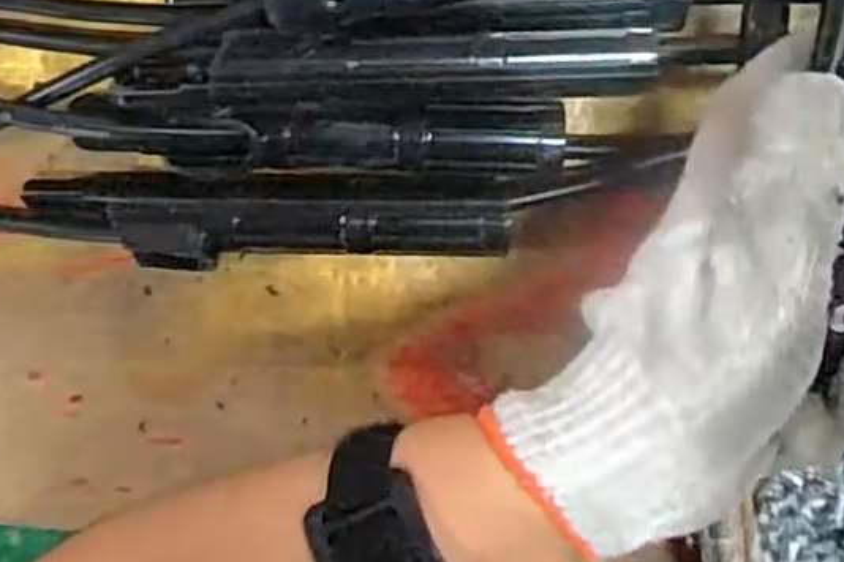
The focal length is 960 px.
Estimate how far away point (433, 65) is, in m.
0.325
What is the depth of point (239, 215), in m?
0.364
